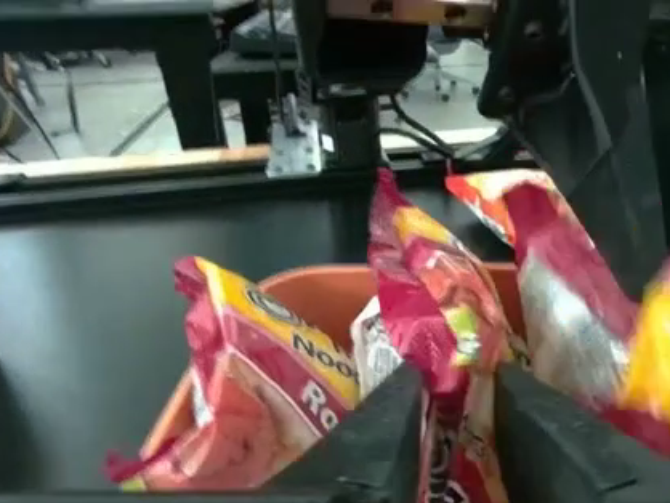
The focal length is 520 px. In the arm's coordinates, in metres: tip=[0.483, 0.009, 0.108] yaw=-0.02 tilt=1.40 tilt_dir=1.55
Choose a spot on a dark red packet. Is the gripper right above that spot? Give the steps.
Dark red packet: at (446, 322)
Where the gripper would land: (458, 383)
Offset right in the picture ≈ -0.002 m
Offset up in the picture ≈ 0.006 m
Picture right, in the arm's axes = (cos(yaw), sin(yaw)) = (cos(-0.02), sin(-0.02)) = (1.000, -0.020)
Picture up, in the arm's axes = (-sin(yaw), cos(yaw)) = (0.020, 1.000)
Move = offset right · picture right + offset up · picture up = -0.002 · (1.000, -0.020) + 0.006 · (0.020, 1.000) = (-0.002, 0.006) m
Target = tip + move = (0.483, 0.009) + (-0.002, 0.006) = (0.481, 0.015) m
Distance to move = √((-0.002)² + 0.006²) = 0.006 m
Lined up (within 0.02 m)? 0.006 < 0.02, so yes
